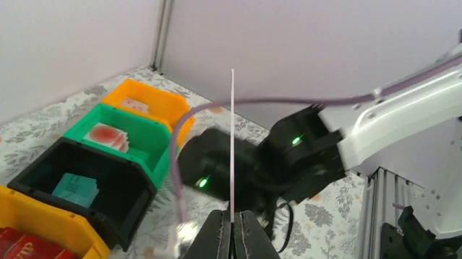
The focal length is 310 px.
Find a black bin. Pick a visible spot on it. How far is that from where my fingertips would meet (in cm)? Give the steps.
Where the fingertips would meet: at (232, 227), depth ≈ 9.5 cm
Black bin: at (116, 212), depth ≈ 51.9 cm
Ahead = object depth − fingertip depth = 51.9 − 9.5 = 42.4 cm
Right of the fingertips ≈ -18.6 cm
Down from the fingertips ≈ 12.9 cm
Total distance = √(ahead² + right² + down²) = √(42.4² + (-18.6)² + 12.9²) = 48.1 cm
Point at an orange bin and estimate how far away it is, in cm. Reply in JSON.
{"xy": [167, 104], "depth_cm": 72.6}
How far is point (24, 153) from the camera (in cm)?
56.8
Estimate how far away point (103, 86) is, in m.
0.808
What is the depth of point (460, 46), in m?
0.336
